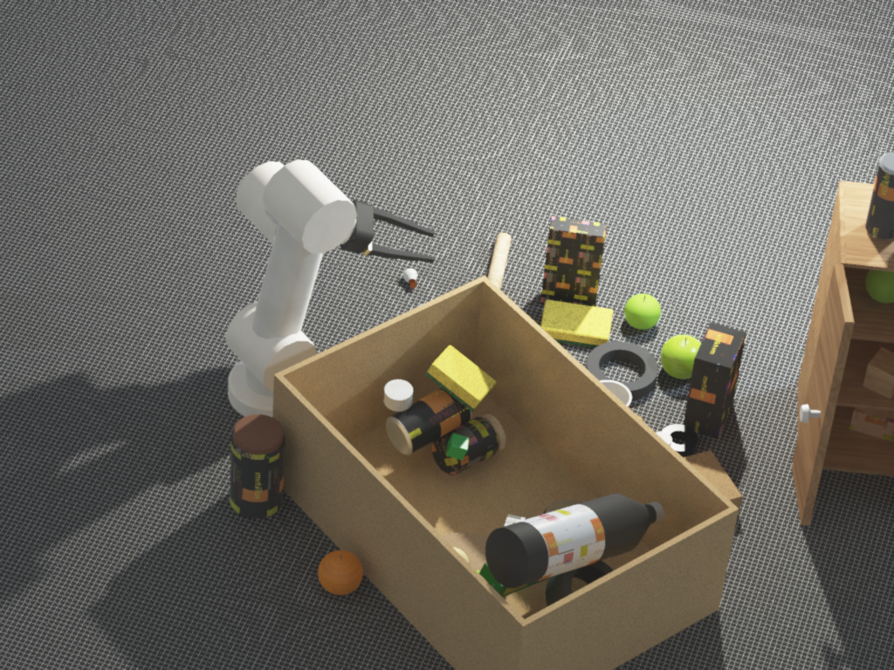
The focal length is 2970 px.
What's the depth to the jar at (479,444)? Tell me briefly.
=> Along the camera's viewing axis, the jar at (479,444) is 15.1 feet out.
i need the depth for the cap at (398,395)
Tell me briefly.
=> The cap at (398,395) lies at roughly 14.9 feet from the camera.
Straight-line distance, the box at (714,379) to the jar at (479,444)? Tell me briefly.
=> Measured in 3D, the distance from the box at (714,379) to the jar at (479,444) is 1.3 feet.
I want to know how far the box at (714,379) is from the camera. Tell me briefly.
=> Relative to the camera, the box at (714,379) sits at a depth of 15.2 feet.
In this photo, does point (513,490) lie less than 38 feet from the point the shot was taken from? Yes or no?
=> Yes.
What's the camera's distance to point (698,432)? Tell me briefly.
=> Point (698,432) lies at roughly 15.5 feet from the camera.
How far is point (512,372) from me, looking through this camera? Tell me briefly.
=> The range from the camera to point (512,372) is 15.3 feet.
